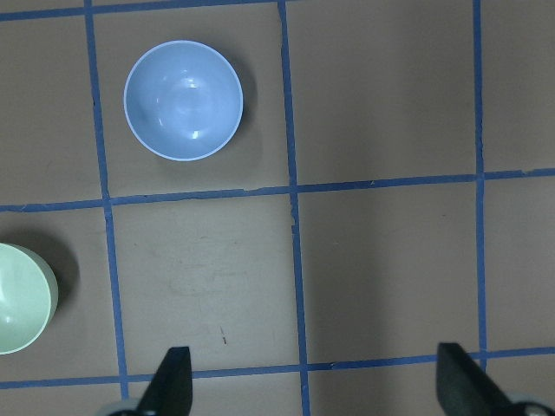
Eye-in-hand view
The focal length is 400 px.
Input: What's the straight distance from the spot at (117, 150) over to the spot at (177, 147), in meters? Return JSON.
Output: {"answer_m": 0.091}
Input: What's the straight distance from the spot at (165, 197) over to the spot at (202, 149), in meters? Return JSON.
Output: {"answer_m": 0.087}
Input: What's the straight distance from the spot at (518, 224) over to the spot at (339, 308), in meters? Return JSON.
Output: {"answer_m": 0.258}
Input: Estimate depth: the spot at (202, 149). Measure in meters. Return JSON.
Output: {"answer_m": 0.482}
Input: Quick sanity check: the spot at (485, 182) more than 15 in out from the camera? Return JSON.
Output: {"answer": true}
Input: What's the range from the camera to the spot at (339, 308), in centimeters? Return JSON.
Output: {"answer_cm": 53.2}
